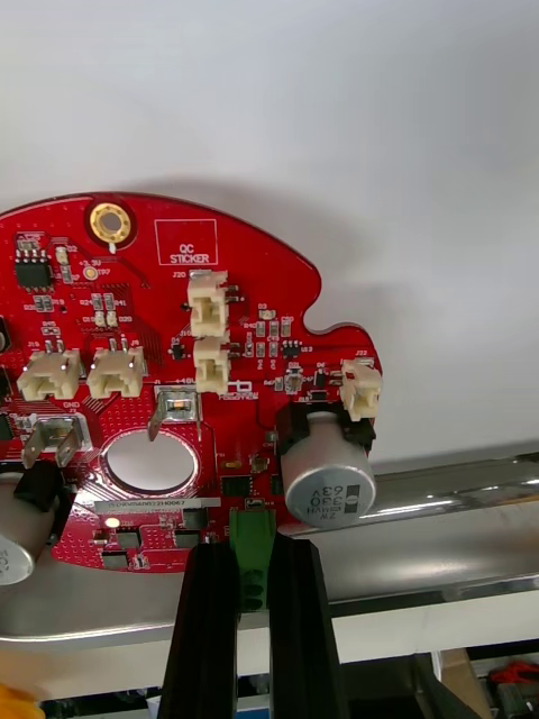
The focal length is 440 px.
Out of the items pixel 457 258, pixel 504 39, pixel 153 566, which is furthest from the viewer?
pixel 153 566

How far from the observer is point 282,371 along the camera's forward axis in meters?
0.10

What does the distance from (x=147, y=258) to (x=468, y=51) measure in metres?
0.06

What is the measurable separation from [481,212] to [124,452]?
3.71 inches

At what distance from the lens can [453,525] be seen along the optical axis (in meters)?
0.14

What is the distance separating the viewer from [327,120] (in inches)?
3.01

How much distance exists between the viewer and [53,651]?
128 mm

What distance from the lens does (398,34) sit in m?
0.07

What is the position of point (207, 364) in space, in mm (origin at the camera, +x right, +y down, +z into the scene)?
(-10, 3, 87)

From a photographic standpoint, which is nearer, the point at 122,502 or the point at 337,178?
the point at 337,178

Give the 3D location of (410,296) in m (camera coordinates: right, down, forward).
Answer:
(0.034, -0.012, 0.099)

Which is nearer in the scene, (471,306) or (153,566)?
(471,306)

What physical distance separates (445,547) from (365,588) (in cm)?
2.7

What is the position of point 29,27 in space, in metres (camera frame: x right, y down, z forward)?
(-0.034, -0.048, 0.066)

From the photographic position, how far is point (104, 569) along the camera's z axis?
12.5 cm

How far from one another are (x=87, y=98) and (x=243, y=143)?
0.03m

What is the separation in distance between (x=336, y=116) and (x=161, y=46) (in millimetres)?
31

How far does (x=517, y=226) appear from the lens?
3.57 inches

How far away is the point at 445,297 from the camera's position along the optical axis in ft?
0.33

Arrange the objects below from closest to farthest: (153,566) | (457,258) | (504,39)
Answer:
(504,39)
(457,258)
(153,566)

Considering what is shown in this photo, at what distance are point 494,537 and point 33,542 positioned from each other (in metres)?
0.13

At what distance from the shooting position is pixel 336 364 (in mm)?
97
